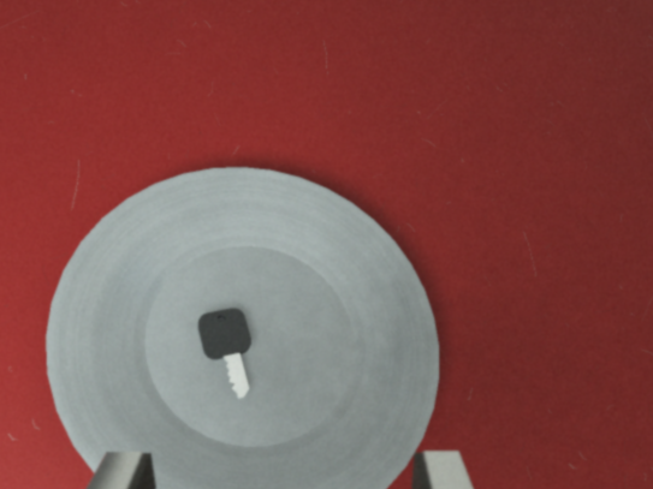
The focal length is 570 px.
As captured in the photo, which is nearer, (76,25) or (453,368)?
(453,368)

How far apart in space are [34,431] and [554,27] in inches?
19.39

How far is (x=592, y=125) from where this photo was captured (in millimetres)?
446

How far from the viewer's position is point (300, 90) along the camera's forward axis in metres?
0.378

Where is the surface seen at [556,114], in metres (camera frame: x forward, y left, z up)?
(0.440, -0.176, 0.100)

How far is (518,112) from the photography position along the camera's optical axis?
1.407ft

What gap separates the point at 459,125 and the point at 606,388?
0.645 ft

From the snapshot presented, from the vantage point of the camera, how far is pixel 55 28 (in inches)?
13.65

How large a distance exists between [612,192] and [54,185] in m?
0.369

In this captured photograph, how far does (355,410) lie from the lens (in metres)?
0.274

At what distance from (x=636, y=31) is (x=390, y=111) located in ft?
0.983

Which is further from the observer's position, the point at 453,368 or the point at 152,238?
the point at 453,368

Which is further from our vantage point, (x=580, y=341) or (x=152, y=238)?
(x=580, y=341)

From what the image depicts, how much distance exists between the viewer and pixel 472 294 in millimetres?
336

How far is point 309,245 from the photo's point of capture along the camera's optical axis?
0.312 metres

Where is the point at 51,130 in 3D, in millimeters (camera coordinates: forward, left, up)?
(312, 150, 62)

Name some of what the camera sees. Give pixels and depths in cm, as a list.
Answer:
- key [227,343]: 27.3 cm
- plate [301,364]: 28.1 cm

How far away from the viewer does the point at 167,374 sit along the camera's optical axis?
10.29 inches
